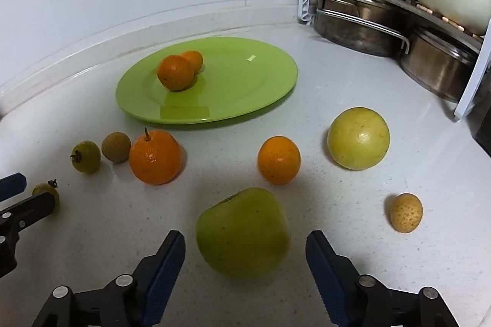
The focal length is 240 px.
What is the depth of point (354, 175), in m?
0.178
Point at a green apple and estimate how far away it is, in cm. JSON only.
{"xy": [243, 237], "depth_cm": 10.3}
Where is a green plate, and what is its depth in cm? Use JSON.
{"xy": [243, 76], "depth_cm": 27.0}
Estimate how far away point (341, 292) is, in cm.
6.8
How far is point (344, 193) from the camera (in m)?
0.167
